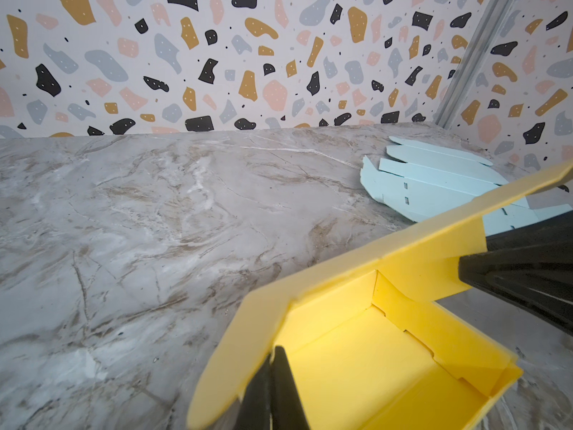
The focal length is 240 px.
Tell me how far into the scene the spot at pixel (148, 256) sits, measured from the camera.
~24.9 cm
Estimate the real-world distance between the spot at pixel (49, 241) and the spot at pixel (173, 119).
~32.7 cm
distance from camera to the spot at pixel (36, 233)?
~25.1 cm
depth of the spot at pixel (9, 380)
~15.4 cm
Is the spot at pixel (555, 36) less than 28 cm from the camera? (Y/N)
N
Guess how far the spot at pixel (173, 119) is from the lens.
~49.5 cm
